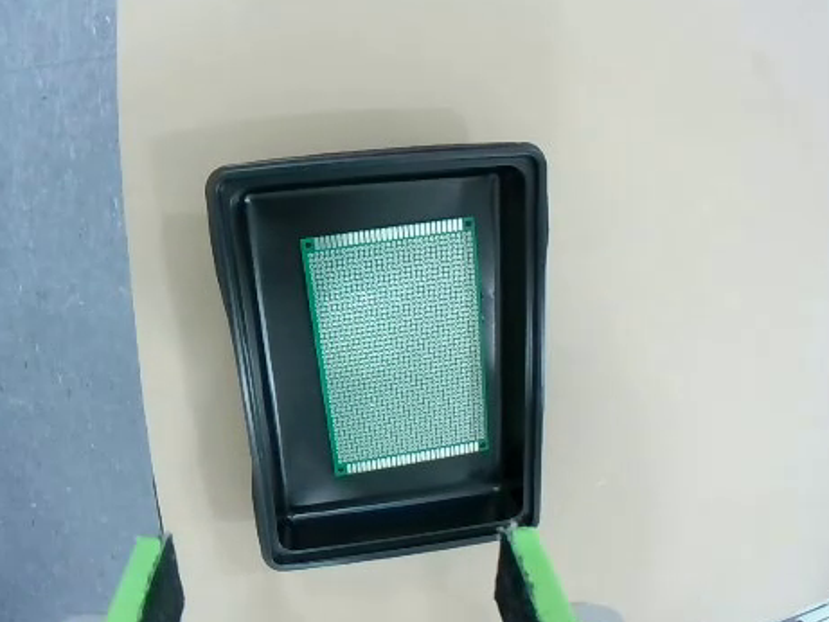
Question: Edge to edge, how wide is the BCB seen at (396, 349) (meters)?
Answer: Around 0.079 meters.

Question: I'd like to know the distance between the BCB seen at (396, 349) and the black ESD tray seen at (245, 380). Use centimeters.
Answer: Around 7.6 centimeters.

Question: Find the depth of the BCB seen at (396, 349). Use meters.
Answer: Around 0.301 meters.

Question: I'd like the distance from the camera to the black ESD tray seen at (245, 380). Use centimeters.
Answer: Around 26.5 centimeters.

